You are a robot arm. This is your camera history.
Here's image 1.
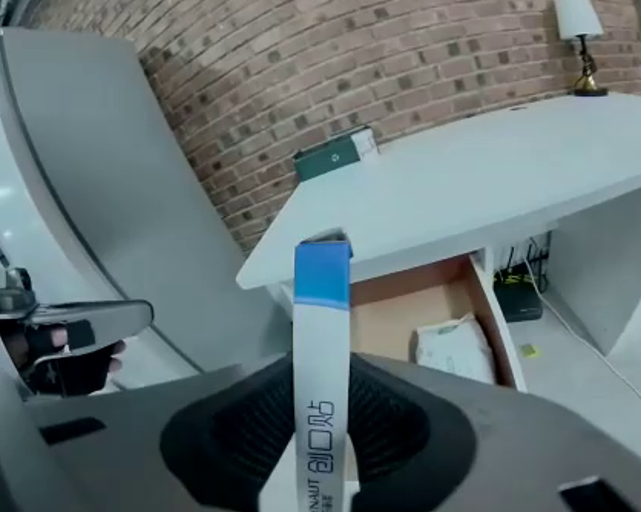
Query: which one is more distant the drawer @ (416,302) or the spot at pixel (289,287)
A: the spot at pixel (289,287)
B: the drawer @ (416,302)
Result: B
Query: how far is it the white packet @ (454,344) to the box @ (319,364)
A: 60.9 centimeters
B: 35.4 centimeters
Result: B
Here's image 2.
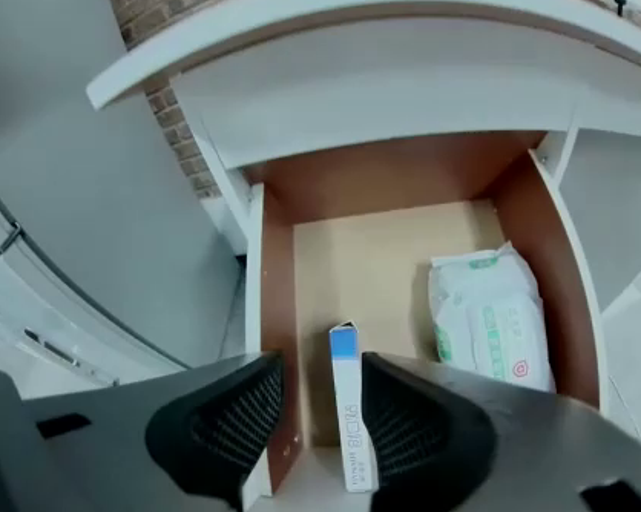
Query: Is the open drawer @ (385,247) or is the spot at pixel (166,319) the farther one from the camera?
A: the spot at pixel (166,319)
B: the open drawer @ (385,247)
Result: A
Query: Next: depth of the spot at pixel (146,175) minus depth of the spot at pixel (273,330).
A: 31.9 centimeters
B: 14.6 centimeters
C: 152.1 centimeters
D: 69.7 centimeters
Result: A
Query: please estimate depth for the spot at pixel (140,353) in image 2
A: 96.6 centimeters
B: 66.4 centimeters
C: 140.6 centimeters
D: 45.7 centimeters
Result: D
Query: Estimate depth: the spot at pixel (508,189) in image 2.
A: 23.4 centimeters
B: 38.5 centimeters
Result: A
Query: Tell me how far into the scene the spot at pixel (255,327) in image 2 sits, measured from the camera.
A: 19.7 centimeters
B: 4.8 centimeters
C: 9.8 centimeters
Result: A
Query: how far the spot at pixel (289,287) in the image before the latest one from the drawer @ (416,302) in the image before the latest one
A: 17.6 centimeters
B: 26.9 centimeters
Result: B
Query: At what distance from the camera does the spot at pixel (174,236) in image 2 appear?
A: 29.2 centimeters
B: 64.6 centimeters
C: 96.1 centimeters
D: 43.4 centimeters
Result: B
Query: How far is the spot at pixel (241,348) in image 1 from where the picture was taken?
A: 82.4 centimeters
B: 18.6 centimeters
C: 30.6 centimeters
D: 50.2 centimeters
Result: A
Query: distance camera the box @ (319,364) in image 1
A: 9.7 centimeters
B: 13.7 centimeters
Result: A
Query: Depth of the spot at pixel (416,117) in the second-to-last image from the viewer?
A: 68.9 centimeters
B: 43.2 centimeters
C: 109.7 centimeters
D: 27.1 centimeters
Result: A
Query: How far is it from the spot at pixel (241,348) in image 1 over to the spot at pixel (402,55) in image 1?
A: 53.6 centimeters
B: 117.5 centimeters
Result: B
